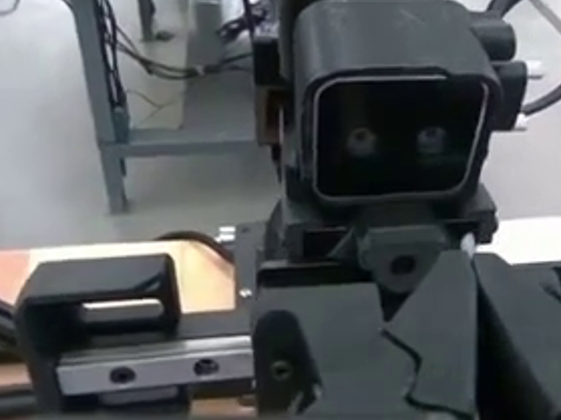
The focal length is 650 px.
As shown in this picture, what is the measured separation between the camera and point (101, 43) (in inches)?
67.74

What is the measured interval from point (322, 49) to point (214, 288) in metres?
0.510

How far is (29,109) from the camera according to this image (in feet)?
8.031

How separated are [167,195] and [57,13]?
1.450 meters

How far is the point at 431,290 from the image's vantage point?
0.285 ft

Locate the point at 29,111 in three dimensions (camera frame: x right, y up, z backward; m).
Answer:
(-0.841, 0.344, -2.436)

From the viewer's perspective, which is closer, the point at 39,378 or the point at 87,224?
the point at 39,378

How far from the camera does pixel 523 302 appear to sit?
0.265ft

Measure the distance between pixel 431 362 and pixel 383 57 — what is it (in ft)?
0.341

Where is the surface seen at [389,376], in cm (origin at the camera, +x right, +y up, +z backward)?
(1.1, -1.7, -6.5)

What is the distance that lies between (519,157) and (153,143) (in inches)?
49.91

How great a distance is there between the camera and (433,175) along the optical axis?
17.6 centimetres

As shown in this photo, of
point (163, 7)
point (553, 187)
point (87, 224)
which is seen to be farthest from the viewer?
point (163, 7)

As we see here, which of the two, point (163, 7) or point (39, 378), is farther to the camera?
point (163, 7)

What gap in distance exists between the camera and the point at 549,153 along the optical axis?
229.9 cm

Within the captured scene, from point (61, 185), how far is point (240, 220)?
55.9 centimetres

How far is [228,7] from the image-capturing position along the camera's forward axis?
108.59 inches

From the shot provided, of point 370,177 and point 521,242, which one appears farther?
point 521,242

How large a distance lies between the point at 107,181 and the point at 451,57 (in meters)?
1.882

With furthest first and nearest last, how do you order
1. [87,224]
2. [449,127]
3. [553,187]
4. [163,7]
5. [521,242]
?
[163,7]
[553,187]
[87,224]
[521,242]
[449,127]

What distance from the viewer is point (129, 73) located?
223.6 cm

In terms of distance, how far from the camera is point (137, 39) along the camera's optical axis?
2.699 meters

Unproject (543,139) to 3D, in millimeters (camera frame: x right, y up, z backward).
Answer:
(1014, 269, -2372)
